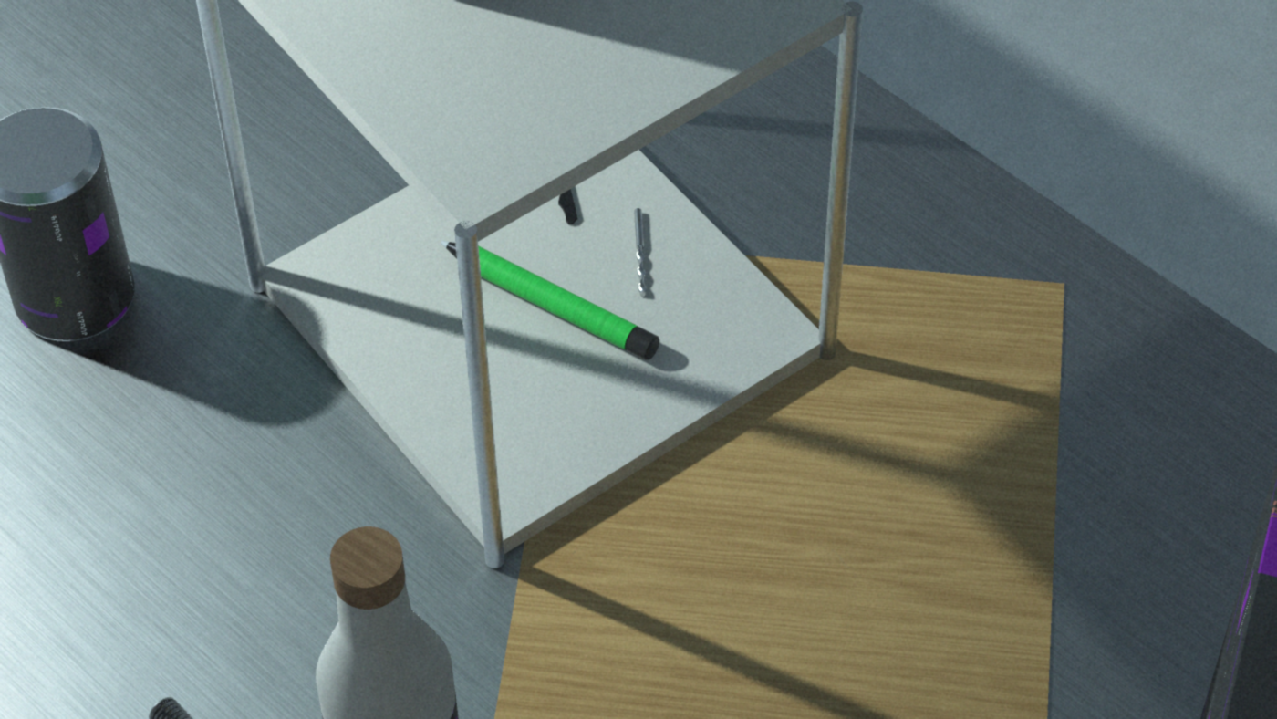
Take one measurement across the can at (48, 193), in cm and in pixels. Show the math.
Actual size ~ 13.2 cm
Opposite edges: (28, 108), (83, 338)
Size in the image = sqrt((83 - 28)**2 + (338 - 108)**2) = 236 px
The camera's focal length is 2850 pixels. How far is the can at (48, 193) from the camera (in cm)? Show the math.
Depth = focal length * actual size / size in the image = 2850 * 13.2 / 236 = 159.4 cm
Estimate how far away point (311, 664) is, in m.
1.42
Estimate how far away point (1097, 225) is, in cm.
271.4
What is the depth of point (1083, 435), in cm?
149.5
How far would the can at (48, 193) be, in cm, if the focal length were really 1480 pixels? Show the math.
Depth = focal length * actual size / size in the image = 1480 * 13.2 / 236 = 82.8 cm
